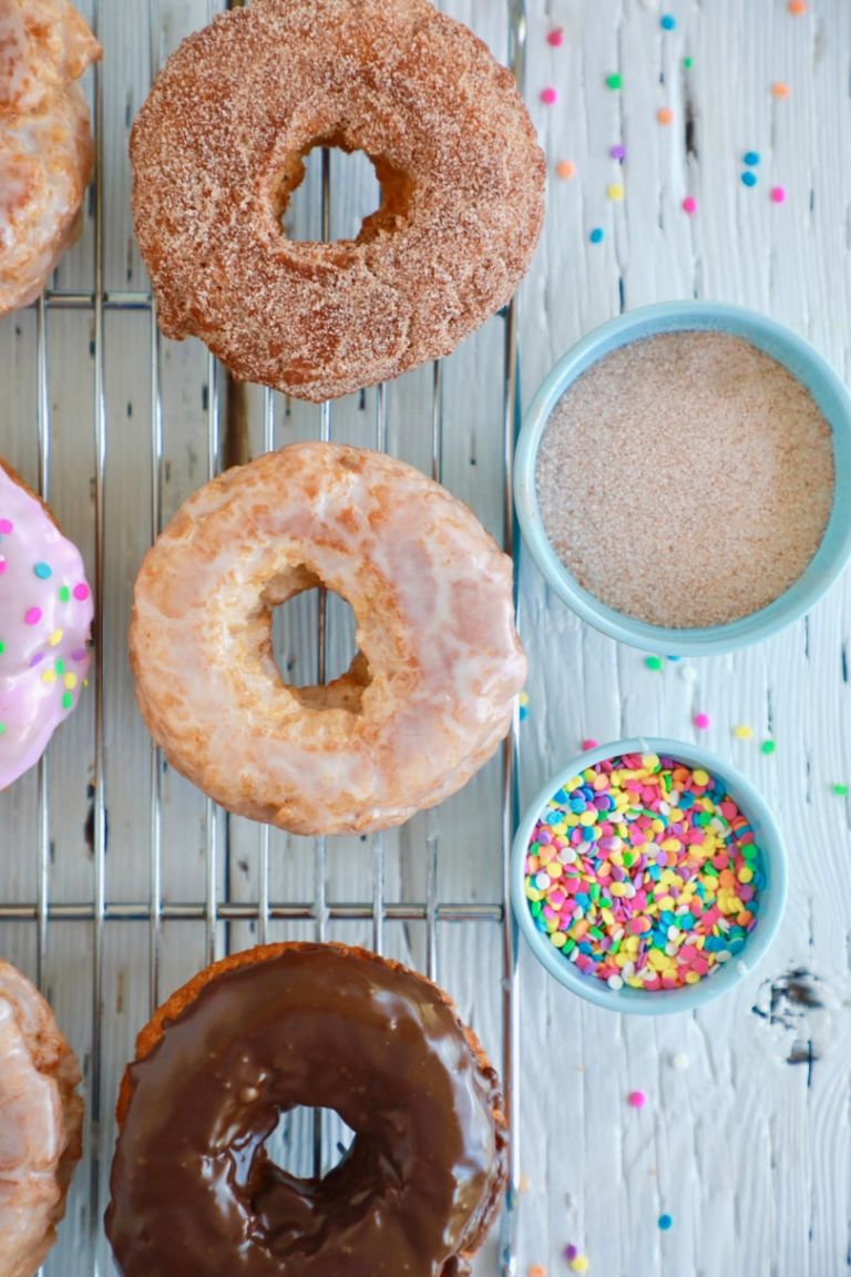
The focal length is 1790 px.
Give your best guess for how wide the glazed donut at pixel [390, 677] is. Reply in plain English.
Answer:
Edge to edge, the glazed donut at pixel [390, 677] spans 0.085 m.
Grasp planning: width of the light blue ceramic bowl at pixel [766, 892]? Reply in plain English.
Answer:
To grasp the light blue ceramic bowl at pixel [766, 892], the gripper must open about 0.061 m.
Would you mind estimating how wide the blue bowl of sprinkles at pixel [715, 939] is? Reply in plain English.
Answer:
The real width of the blue bowl of sprinkles at pixel [715, 939] is roughly 0.062 m.
